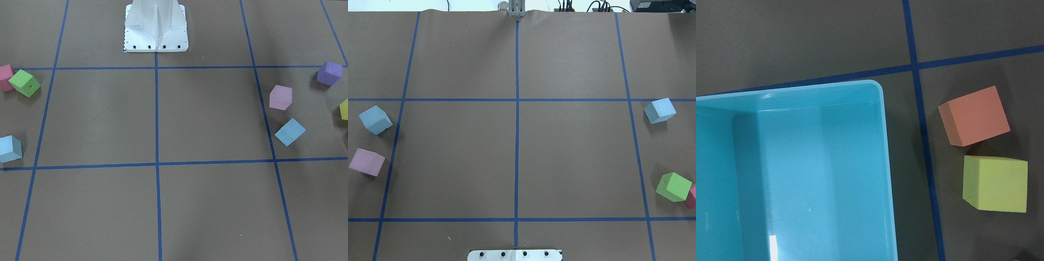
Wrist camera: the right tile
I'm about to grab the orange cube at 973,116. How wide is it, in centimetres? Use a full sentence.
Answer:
The orange cube at 973,116 has a width of 7.8 centimetres.
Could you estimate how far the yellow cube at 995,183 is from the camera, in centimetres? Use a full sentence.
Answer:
The estimated depth of the yellow cube at 995,183 from the camera is 31.5 centimetres.
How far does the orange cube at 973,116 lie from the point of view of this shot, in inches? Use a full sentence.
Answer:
Relative to the camera, the orange cube at 973,116 sits at a depth of 12.5 inches.
